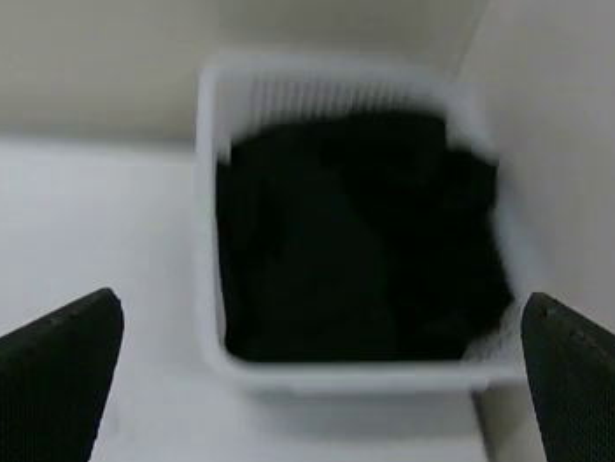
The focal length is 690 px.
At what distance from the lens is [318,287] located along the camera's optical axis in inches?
23.10

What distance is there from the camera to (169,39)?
63.5 centimetres

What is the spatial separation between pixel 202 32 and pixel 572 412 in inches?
22.70

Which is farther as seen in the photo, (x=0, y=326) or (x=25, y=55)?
(x=25, y=55)

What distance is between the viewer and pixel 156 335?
0.589m

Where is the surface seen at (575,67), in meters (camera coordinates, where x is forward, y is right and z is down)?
(0.504, 0.202, -0.123)

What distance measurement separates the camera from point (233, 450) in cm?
53.4

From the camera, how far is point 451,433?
1.880ft

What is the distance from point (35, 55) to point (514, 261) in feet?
1.522

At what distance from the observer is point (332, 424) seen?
56.1 centimetres

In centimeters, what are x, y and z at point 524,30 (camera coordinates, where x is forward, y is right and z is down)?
(57.8, 18.7, -17.3)

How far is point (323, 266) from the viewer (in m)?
0.597

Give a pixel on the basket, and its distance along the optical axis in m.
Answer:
(332,77), 0.669 m

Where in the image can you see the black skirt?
[358,231]

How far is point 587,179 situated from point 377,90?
25.7cm

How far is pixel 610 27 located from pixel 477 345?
0.272m

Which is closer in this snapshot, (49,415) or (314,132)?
(49,415)

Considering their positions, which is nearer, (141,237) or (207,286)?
(207,286)

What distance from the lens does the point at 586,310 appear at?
1.612 feet
